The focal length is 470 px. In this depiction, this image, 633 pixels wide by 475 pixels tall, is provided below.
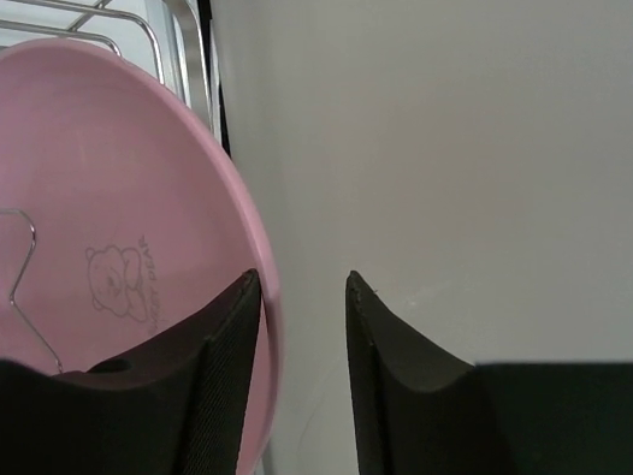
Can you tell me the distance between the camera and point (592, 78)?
0.853 feet

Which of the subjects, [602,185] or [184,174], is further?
[602,185]

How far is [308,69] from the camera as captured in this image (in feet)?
1.233

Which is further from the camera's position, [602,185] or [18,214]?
[602,185]

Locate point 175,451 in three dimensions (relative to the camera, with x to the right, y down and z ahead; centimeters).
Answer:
(-1.9, 2.9, 6.3)

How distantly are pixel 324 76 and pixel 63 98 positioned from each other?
23.2 centimetres

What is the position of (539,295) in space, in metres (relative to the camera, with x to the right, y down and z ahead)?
(0.147, 0.038, 0.308)

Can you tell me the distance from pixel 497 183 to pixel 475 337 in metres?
0.114

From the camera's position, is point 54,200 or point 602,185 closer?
point 54,200

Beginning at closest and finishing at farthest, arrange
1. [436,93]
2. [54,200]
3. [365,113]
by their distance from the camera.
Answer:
1. [54,200]
2. [436,93]
3. [365,113]

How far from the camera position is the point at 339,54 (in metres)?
0.355

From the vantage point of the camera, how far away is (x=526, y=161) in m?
0.293

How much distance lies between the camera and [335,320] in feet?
1.391

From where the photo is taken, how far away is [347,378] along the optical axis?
1.414 ft

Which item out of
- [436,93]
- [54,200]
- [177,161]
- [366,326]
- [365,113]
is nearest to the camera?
[366,326]

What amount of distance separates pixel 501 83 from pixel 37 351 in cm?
29.5

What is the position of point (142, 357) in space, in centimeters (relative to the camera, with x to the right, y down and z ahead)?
(-3.0, 2.0, 8.1)

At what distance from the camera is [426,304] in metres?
0.362

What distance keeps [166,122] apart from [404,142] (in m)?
0.224

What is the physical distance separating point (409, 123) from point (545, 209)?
0.357ft

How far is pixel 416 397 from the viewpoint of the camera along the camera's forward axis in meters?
0.043

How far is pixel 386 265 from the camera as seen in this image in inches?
14.78

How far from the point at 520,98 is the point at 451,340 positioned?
0.592ft
